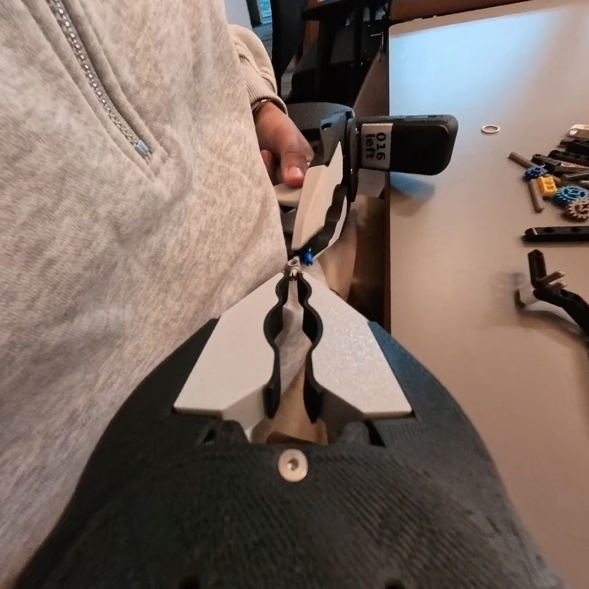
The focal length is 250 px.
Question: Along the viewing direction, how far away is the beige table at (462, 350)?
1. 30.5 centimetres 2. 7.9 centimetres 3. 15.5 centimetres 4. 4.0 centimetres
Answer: 3

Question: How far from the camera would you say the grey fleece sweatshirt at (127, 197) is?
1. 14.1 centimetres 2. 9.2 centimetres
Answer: 2

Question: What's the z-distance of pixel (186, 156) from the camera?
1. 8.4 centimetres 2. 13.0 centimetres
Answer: 2

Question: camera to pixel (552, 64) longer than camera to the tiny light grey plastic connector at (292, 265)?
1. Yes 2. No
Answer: 1

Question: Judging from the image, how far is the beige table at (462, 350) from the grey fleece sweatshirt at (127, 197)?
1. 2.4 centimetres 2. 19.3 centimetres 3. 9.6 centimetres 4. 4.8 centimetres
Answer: 2

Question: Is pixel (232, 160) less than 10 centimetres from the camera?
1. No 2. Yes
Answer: 1

